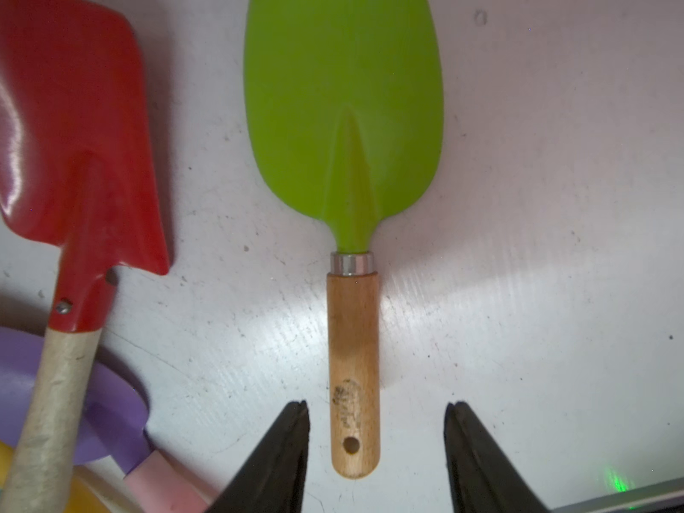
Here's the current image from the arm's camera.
Gripper-frame vertical error to the green shovel near (344, 111)?
=> up by 3.3 in
In this picture, the green shovel near (344, 111) is left of the gripper or right?
=> left
The green shovel near (344, 111) — depth?
=> 4.1 in
